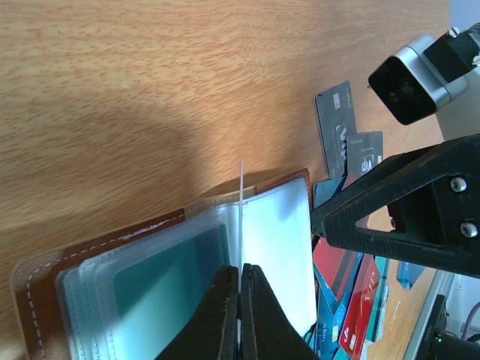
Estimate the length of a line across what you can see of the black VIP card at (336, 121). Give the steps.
Actual size ≈ 6.7 cm
Endpoints: (331, 88), (345, 175)
Size in the image = √((345 − 331)² + (175 − 88)²) = 88 px
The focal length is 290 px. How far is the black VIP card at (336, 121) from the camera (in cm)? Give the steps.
Distance from the camera = focal length × actual size / size in the image = 290 × 6.7 / 88 = 22.1 cm
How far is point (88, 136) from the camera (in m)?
0.096
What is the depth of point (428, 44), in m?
0.156
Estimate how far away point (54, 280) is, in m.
0.090
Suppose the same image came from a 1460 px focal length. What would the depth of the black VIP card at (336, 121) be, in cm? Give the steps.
Distance from the camera = focal length × actual size / size in the image = 1460 × 6.7 / 88 = 111.2 cm
